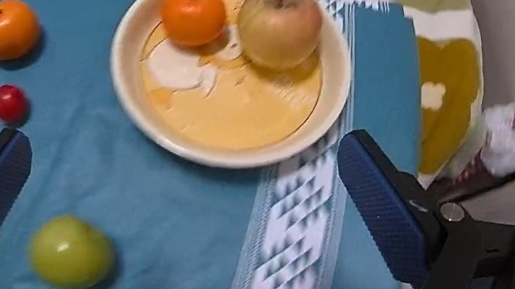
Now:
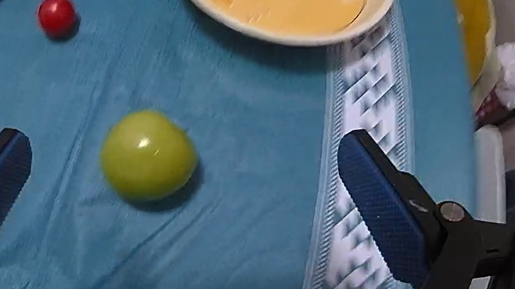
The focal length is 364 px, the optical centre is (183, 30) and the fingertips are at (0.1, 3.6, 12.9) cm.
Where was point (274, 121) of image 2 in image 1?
[194, 230]
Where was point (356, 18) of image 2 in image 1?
[299, 128]
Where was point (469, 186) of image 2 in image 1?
out of view
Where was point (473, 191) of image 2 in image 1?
out of view
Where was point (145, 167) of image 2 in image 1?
[65, 265]
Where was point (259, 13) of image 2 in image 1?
[197, 120]
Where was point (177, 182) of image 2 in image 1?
[94, 278]
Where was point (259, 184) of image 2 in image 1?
[172, 286]
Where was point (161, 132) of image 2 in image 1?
[81, 238]
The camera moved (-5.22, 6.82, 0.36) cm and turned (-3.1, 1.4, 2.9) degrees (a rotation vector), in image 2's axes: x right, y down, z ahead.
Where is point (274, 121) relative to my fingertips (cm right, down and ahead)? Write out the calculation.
Match in image 1: (194, 230)
Lens distortion: too large to triangulate
Depth by eye ~ 23.8 cm
Right of the camera ~ 6.2 cm
Down from the camera ~ 6.2 cm
From the fingertips = (right, down, depth) - fingertips = (6.2, 6.2, 23.8) - (0.1, 3.6, 12.9) = (6.1, 2.6, 10.9) cm
If I closed now, would that point be between the fingertips? no
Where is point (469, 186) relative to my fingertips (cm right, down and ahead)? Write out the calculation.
Match in image 1: out of view, so can't triangulate
Depth by eye ~ 18.3 cm
Right of the camera ~ 20.8 cm
Down from the camera ~ 11.3 cm
From the fingertips = (right, down, depth) - fingertips = (20.8, 11.3, 18.3) - (0.1, 3.6, 12.9) = (20.7, 7.7, 5.4) cm
If I closed now, would that point be between the fingertips? no
